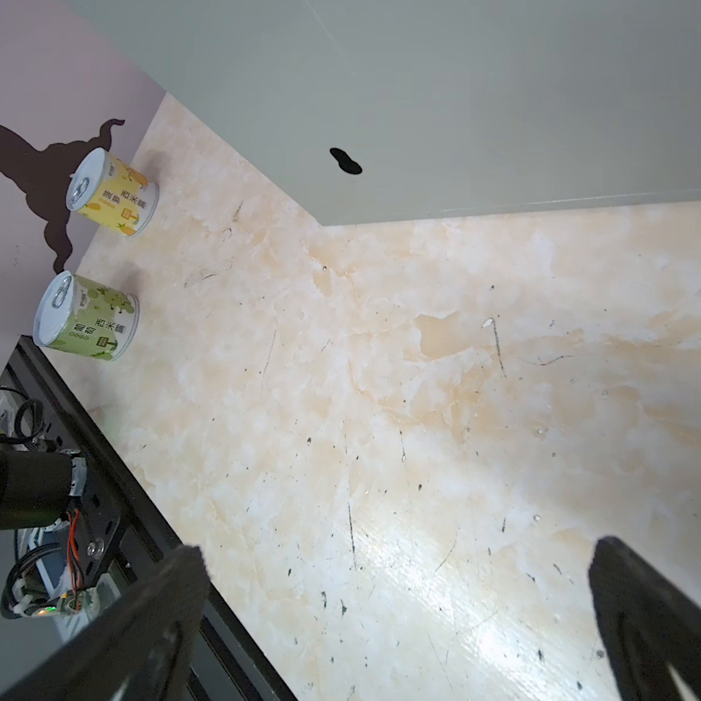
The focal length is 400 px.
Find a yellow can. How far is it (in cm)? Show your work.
Pixel: (114, 194)
Edge pixels: (97, 222), (129, 167)
Span in the image = √((129 - 97)² + (222 - 167)²) = 64 px
True span ≈ 7.0 cm
Distance from the camera = focal length × true span / span in the image = 400 × 7.0 / 64 = 43.8 cm
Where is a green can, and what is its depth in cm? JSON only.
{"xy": [86, 320], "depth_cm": 39.6}
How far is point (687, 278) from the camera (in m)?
0.195
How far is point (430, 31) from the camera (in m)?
0.148
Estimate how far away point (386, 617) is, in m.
0.222
